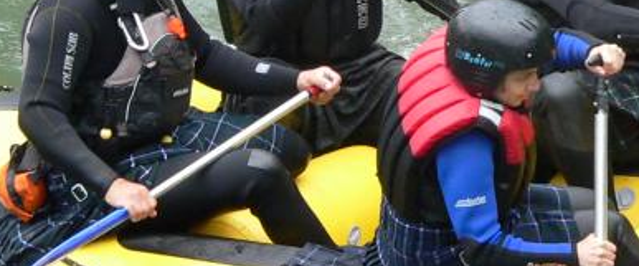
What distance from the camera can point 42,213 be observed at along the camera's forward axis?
38.7 feet

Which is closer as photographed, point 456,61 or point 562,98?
point 456,61

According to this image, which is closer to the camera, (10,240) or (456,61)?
(456,61)

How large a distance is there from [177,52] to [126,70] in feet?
0.64

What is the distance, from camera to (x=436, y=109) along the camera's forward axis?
9484 millimetres

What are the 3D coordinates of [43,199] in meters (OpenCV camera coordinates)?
(-0.94, 0.23, 11.70)

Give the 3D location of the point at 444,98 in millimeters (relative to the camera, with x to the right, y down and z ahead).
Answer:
(346, -96, 9485)

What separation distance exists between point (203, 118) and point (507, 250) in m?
2.69

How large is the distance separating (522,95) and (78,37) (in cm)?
199

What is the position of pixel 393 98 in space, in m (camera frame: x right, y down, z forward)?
(0.22, -0.10, 10.00)

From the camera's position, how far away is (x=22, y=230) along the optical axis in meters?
11.8

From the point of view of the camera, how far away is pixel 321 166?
40.3 feet

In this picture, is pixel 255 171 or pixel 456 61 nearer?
pixel 456 61

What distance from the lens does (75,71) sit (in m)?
11.0

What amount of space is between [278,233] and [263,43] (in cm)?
96

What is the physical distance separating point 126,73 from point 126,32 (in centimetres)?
23

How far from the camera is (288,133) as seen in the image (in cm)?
1190

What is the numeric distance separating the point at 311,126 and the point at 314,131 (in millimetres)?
23

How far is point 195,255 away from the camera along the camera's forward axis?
1133cm

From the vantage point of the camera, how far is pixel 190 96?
12280mm

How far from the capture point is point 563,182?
11.8 meters
